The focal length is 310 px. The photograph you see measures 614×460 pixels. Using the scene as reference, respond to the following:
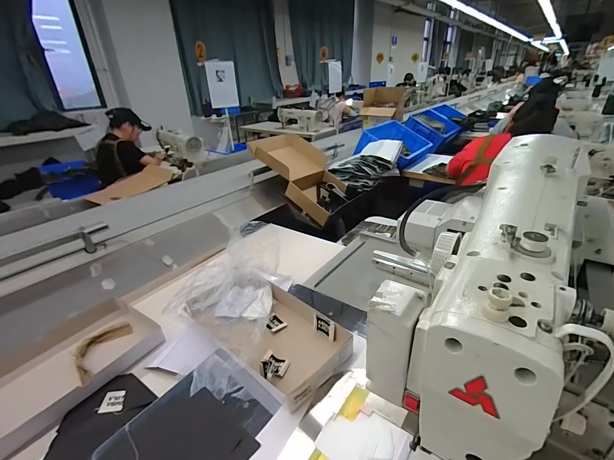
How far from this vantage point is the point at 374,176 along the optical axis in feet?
5.766

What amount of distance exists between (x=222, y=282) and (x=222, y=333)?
0.108 metres

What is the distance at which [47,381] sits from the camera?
534 millimetres

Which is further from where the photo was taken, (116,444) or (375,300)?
(116,444)

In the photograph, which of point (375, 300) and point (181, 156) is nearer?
point (375, 300)

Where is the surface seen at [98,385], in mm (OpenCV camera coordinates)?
(-351, 261, 516)

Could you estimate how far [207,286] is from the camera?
590mm

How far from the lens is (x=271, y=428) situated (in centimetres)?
43.6

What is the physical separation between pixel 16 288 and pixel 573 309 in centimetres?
120.9

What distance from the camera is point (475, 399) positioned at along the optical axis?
0.254 m

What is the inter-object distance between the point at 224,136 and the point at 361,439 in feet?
8.316

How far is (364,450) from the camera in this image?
405mm

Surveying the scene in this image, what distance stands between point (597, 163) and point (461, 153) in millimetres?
628

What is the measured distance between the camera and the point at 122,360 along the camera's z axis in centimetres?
54.5

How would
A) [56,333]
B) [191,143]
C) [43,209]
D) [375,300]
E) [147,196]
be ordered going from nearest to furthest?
[375,300]
[56,333]
[43,209]
[147,196]
[191,143]

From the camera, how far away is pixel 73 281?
938 mm

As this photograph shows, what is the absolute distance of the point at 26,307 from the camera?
84.4 centimetres

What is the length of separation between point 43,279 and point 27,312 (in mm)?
94

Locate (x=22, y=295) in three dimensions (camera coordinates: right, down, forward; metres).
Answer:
(-0.778, 0.180, 0.840)

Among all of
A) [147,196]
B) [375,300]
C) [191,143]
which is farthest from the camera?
[191,143]

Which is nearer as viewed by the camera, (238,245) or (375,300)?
(375,300)

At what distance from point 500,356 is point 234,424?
37.1 centimetres

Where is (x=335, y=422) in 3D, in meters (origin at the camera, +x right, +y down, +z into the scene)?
(0.039, 0.273, 0.434)
